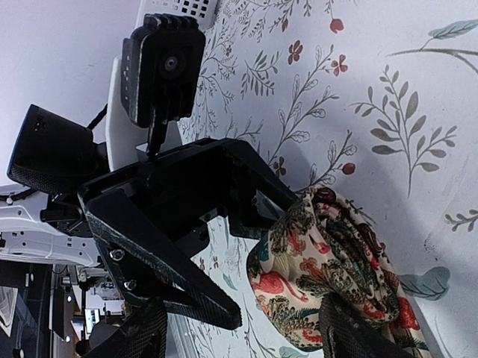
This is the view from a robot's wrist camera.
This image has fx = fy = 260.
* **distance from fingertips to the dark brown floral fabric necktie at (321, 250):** 39 mm
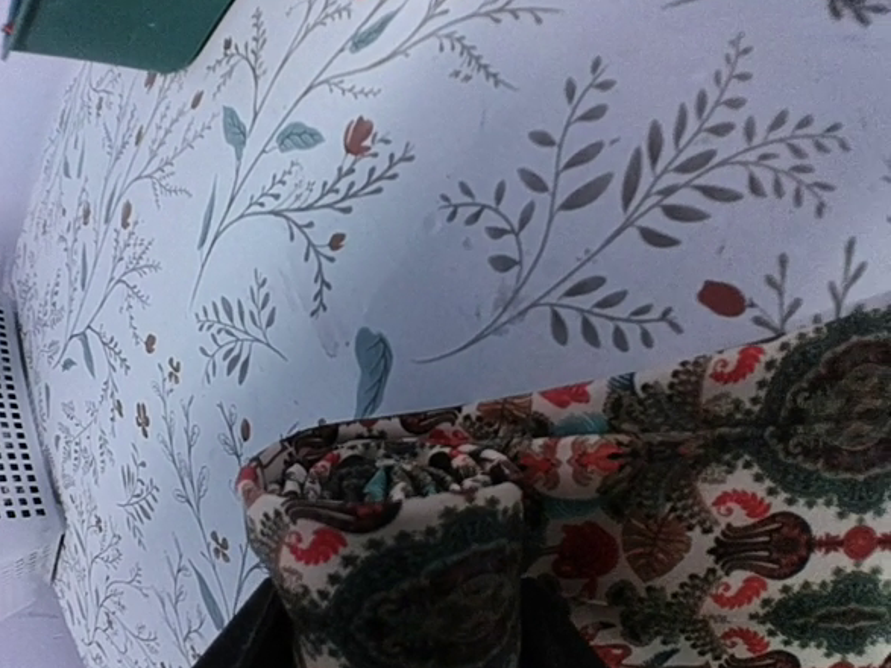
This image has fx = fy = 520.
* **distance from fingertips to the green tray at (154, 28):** 216 mm
